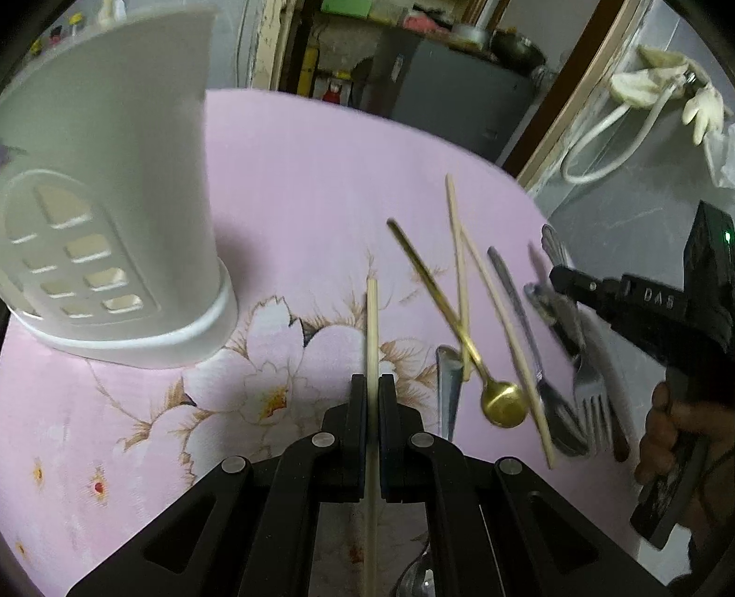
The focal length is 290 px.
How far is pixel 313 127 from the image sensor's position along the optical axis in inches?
9.51

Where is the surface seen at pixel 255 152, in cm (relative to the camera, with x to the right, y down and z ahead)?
(-8.9, -11.8, 19.7)

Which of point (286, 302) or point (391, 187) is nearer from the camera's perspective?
point (286, 302)

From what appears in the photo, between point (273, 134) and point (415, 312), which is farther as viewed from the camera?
point (273, 134)

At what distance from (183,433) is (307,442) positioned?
0.065 metres

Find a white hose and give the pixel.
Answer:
(590, 137)

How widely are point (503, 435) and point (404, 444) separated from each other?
0.292 ft

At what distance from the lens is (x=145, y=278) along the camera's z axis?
2.74 inches

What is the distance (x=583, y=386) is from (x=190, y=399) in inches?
9.84

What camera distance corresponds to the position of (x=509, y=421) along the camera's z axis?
13.5cm

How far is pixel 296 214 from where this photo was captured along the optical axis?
17.4 cm

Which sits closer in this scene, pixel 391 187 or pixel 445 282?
pixel 445 282

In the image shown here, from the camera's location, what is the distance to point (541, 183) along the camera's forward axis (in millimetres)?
646

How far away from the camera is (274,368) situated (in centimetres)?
12.0

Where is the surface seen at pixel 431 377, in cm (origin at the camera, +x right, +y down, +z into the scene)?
(3.3, 4.0, 14.2)

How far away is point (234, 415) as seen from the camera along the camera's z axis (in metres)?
0.104

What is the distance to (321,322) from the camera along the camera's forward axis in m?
0.140

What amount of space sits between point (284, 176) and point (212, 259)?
0.119 m
